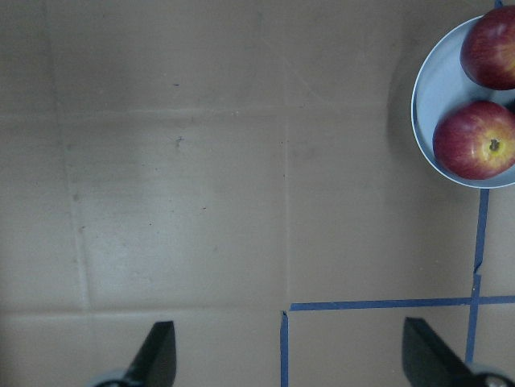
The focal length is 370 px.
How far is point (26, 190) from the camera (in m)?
0.429
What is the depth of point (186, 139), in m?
0.420
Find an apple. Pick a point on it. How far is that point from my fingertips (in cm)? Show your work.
Where the fingertips would meet: at (287, 331), depth ≈ 16.0 cm
Apple: at (475, 136), depth ≈ 35.5 cm
Ahead = object depth − fingertip depth = 35.5 − 16.0 = 19.5 cm
Right of the fingertips ≈ 19.3 cm
Down from the fingertips ≈ -11.2 cm
Distance = √(ahead² + right² + down²) = √(19.5² + 19.3² + (-11.2)²) = 29.6 cm
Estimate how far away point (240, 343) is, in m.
0.470
